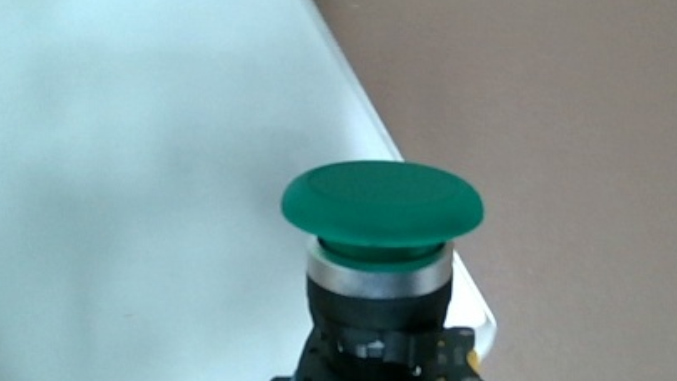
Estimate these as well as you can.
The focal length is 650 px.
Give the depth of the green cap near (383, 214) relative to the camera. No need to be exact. approx. 12 cm
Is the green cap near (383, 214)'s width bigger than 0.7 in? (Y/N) Y
